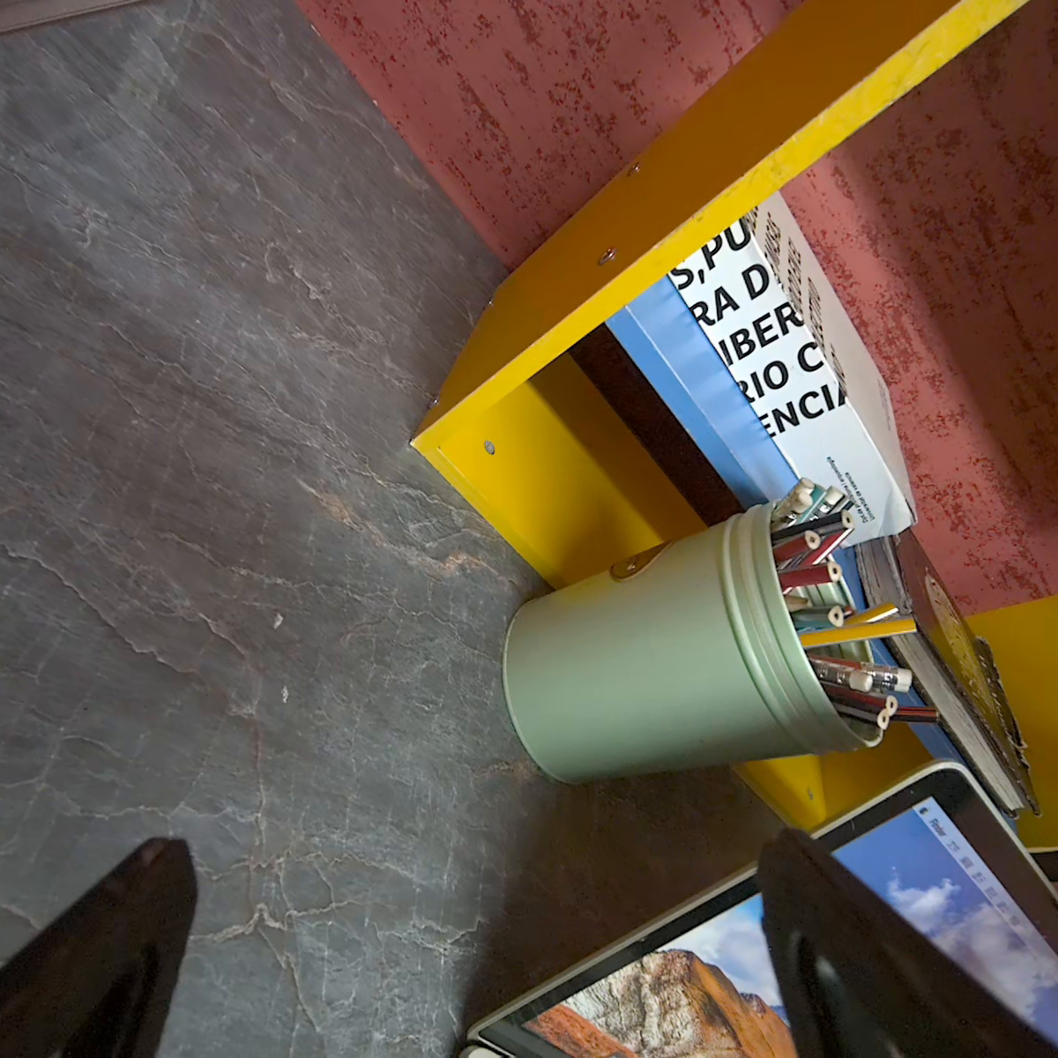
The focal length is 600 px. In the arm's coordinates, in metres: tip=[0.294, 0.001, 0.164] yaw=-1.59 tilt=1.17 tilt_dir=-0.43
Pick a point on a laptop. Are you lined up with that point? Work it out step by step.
Laptop: pixel (677, 994)
Spot straight below the gripper: (146, 882)
Gap right in the image ~ 0.151 m
Gap up in the image ~ -0.032 m
Image right, in the arm's axes = (cos(yaw), sin(yaw)) = (cos(-1.59), sin(-1.59)) = (-0.019, -1.000)
Image up, in the arm's axes = (-sin(yaw), cos(yaw)) = (1.000, -0.019)
Move = gap right * image right + gap up * image up = 0.151 * (-0.019, -1.000) + (-0.032) * (1.000, -0.019) = (-0.035, -0.150) m
Goal = tip + move = (0.294, 0.001) + (-0.035, -0.150) = (0.259, -0.149) m
Length of the move = sqrt((-0.035)**2 + (-0.150)**2) = 0.154 m
Lined up (within 0.02 m)? 0.154 >= 0.02, so no
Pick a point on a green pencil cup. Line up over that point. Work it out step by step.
Green pencil cup: pixel (659, 674)
Spot straight below the gripper: (146, 882)
Gap right in the image ~ 0.170 m
Gap up in the image ~ 0.077 m
Image right, in the arm's axes = (cos(yaw), sin(yaw)) = (cos(-1.59), sin(-1.59)) = (-0.019, -1.000)
Image up, in the arm's axes = (-sin(yaw), cos(yaw)) = (1.000, -0.019)
Move = gap right * image right + gap up * image up = 0.170 * (-0.019, -1.000) + 0.077 * (1.000, -0.019) = (0.074, -0.171) m
Goal = tip + move = (0.294, 0.001) + (0.074, -0.171) = (0.368, -0.170) m
Length of the move = sqrt(0.074**2 + (-0.171)**2) = 0.186 m
Lined up to begin with (within 0.02 m)? 0.186 >= 0.02, so no
